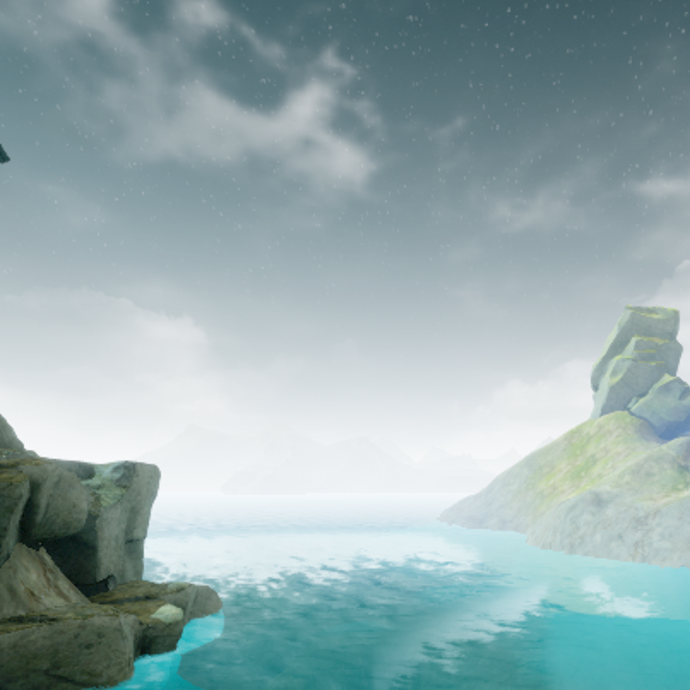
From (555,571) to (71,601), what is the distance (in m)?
28.3

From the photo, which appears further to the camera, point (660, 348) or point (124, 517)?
point (660, 348)

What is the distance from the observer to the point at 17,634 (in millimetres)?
11516

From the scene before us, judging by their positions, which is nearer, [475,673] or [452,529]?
[475,673]

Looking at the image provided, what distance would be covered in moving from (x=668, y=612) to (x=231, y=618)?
37223 mm

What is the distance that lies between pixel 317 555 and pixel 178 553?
20.2 metres

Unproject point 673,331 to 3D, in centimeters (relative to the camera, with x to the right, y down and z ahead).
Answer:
(3871, -142, 6102)

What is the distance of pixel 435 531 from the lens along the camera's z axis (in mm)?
59307

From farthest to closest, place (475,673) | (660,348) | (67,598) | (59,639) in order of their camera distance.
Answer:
(660,348), (475,673), (67,598), (59,639)

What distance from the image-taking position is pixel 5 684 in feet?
36.7

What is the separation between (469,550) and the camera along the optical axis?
1942 inches

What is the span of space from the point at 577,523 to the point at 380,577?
23.2 metres

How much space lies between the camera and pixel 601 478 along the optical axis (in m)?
44.6

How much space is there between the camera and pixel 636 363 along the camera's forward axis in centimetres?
5929

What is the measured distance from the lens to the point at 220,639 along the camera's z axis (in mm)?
42171

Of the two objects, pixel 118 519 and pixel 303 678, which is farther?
pixel 303 678

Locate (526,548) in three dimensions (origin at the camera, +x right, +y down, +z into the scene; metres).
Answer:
(13.61, 15.30, 37.97)

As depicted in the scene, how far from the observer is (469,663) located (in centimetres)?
2750

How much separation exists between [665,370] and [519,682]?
46932 millimetres

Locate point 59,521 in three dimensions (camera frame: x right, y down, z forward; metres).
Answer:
(-8.19, 5.25, 16.38)

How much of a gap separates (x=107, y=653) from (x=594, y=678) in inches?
768

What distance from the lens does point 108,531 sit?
1901cm

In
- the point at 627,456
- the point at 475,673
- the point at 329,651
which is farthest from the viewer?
the point at 627,456
